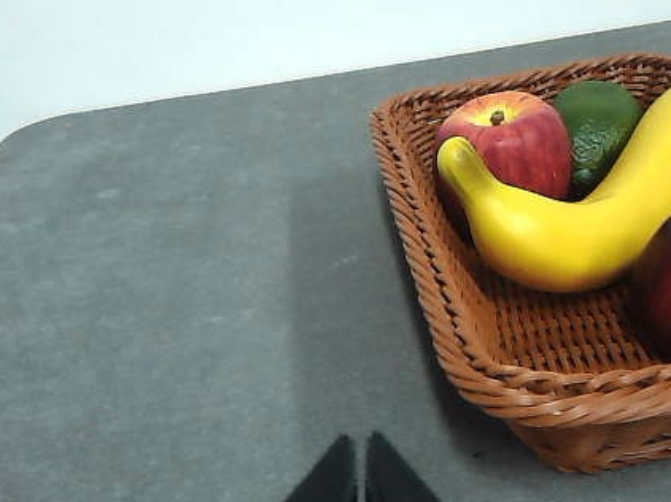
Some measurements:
<question>Tell me how far it is between the red apple at pixel x=517, y=142 and the dark green fruit at pixel x=603, y=123. Give it in millimetres. No need to be exact. Number only.</question>
<answer>71</answer>
<question>Tell me how far it is between the yellow banana at pixel x=589, y=204 and the point at x=70, y=364. Give it in millimetres. No need to be exact. Number only.</question>
<answer>257</answer>
<question>Tell me how far it is between the point at x=194, y=54 and the point at x=0, y=64. Give it in millimetres. No need to be exact. Number only.</question>
<answer>173</answer>
<question>Tell me how far it is between the wicker basket at pixel x=589, y=409 and the point at x=603, y=461. Give it in millimetres. No need to be exact. Number only.</question>
<answer>52</answer>
<question>Tell me how far it is between the point at x=282, y=474 and the point at x=247, y=337. Give it in millimetres. No need to be exact. Number only.</question>
<answer>95</answer>
<question>Given the yellow banana at pixel x=589, y=204 and the wicker basket at pixel x=589, y=409, return the one closer to the camera.</question>
<answer>wicker basket</answer>
